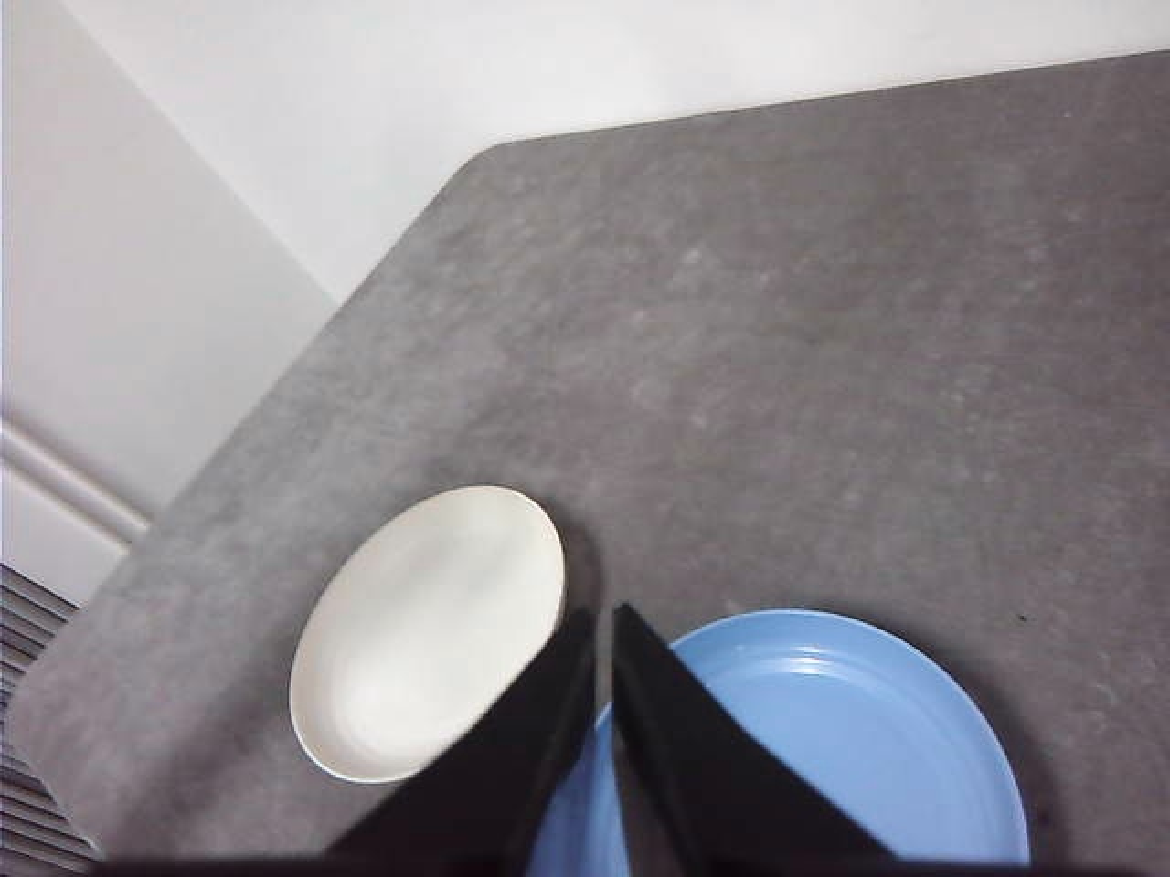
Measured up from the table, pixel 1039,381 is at 0.00 metres.
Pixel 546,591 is 0.02 metres above the table.
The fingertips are 0.28 metres off the table.
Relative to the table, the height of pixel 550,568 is 0.02 metres.
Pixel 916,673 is 0.02 metres above the table.
